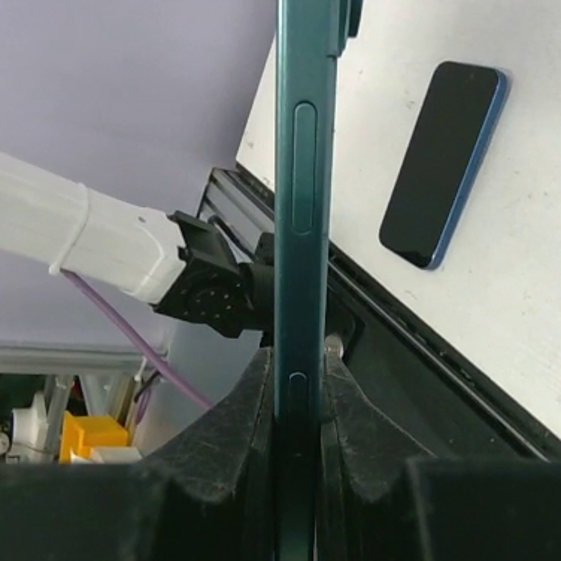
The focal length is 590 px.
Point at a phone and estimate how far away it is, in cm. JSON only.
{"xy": [464, 100], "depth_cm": 41.1}
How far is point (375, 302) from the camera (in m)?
0.481
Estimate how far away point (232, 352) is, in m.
0.680
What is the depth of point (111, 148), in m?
0.718
